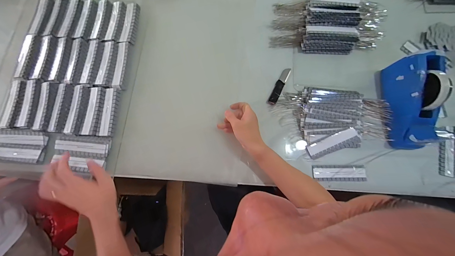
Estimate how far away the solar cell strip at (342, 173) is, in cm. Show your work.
Edge pixels: (312, 172), (366, 172)
Actual size parallel to the image plane: about 13.3 cm
Apparent size = 366 - 312 = 54 px
Focal length: about 190 px
Depth = focal length * actual size / apparent size = 190 * 13.3 / 54 = 46.8 cm
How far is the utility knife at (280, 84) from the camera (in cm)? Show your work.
Edge pixels: (288, 68), (271, 105)
Actual size parallel to the image plane: about 11.1 cm
Apparent size = sqrt((288 - 271)^2 + (105 - 68)^2) = 41 px
Depth = focal length * actual size / apparent size = 190 * 11.1 / 41 = 51.4 cm
